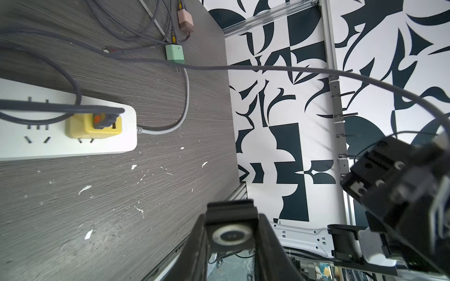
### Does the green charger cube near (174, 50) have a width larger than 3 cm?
Yes

